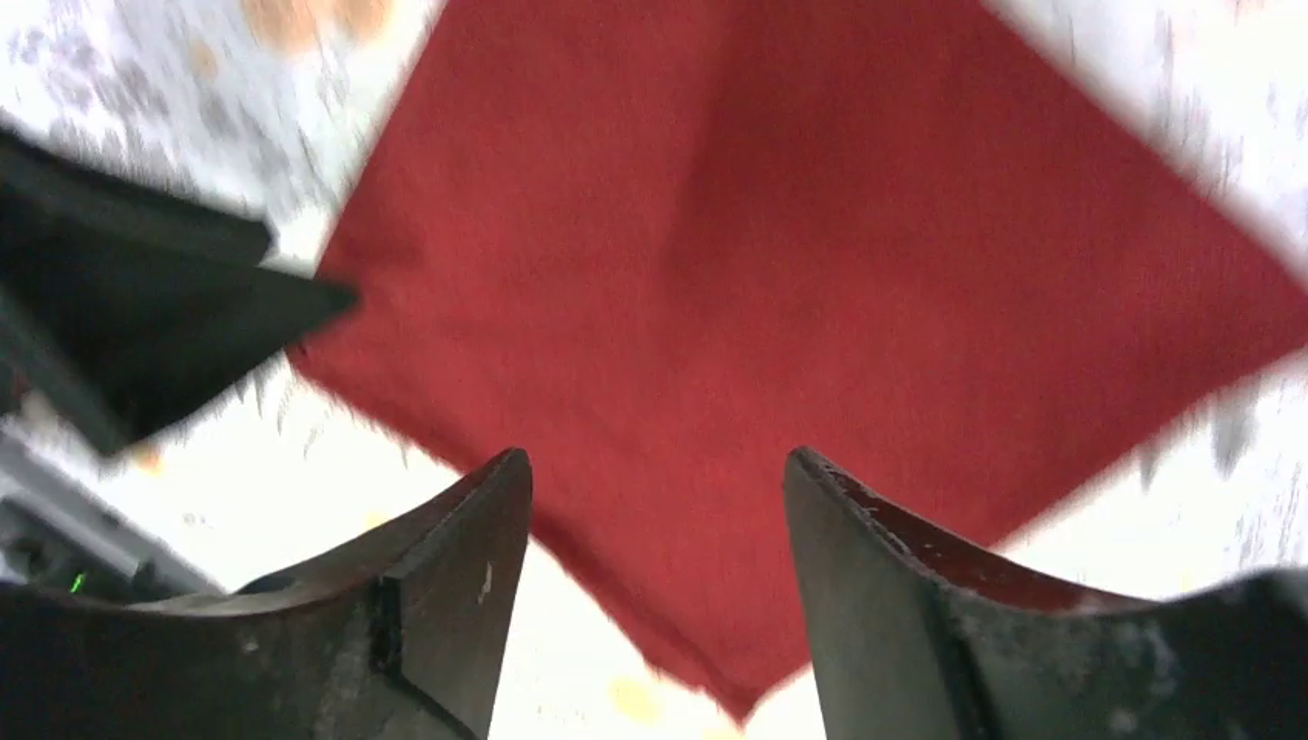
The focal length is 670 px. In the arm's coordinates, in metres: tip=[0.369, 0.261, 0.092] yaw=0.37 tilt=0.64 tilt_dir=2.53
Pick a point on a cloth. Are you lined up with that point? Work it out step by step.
Cloth: pixel (756, 230)
Going straight down, the gripper lands at: (755, 350)
Error right in the image ≈ -0.001 m
Error up in the image ≈ 0.039 m
Image right, in the arm's axes = (cos(yaw), sin(yaw)) = (cos(0.37), sin(0.37)) = (0.932, 0.362)
Image up, in the arm's axes = (-sin(yaw), cos(yaw)) = (-0.362, 0.932)
Move = error right · image right + error up · image up = -0.001 · (0.932, 0.362) + 0.039 · (-0.362, 0.932) = (-0.015, 0.036) m
New position = tip + move = (0.369, 0.261) + (-0.015, 0.036) = (0.354, 0.297) m
Length of the move = √((-0.015)² + 0.036²) = 0.039 m
Lined up (within 0.02 m)? 0.039 ≥ 0.02, so no
